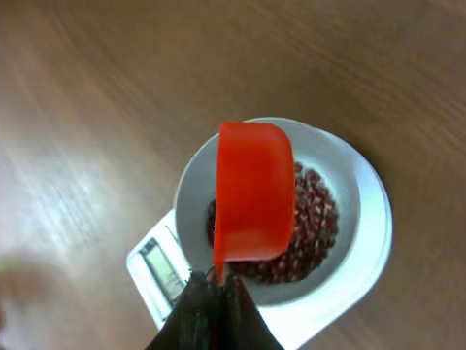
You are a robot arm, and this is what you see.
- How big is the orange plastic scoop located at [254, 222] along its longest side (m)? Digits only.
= 0.053
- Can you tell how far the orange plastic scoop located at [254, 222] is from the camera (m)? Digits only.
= 0.112
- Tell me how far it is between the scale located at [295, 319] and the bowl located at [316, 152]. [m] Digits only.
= 0.121
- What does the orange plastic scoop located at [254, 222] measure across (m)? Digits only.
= 0.029
